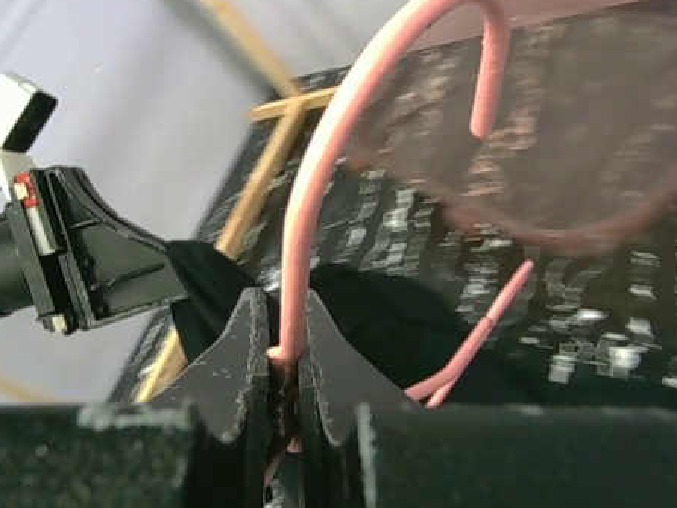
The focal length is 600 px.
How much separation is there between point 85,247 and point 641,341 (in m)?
0.440

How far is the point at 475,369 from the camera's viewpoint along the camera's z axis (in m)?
0.555

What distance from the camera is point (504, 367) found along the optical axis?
56.3 cm

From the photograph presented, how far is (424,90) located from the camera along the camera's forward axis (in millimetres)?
846

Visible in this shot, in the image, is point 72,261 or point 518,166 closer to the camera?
point 72,261

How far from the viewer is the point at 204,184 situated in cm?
102.6

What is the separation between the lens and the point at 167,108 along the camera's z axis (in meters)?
0.968

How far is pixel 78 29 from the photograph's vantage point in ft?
2.765

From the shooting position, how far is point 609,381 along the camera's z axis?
0.508 metres

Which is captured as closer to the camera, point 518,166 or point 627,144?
point 627,144

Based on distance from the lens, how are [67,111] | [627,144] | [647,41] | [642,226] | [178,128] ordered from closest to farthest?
[642,226]
[627,144]
[647,41]
[67,111]
[178,128]

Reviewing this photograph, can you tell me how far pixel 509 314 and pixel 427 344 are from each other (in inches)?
3.57

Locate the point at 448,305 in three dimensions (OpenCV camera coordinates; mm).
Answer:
(112, 53, 629)

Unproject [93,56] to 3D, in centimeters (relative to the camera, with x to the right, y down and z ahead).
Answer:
(-37.4, -30.1, 86.5)

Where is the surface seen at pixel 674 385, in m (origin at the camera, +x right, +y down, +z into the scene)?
(0.258, 0.101, 0.481)

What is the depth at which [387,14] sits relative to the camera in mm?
869

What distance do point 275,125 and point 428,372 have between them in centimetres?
61.2

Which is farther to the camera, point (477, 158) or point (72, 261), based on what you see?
point (477, 158)

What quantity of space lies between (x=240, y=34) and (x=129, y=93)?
0.202 meters

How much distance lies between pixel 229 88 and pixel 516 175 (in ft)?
1.957

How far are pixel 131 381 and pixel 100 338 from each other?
0.086 m

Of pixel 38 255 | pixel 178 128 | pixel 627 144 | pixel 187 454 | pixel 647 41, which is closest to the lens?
pixel 187 454

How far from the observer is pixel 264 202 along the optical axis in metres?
0.919
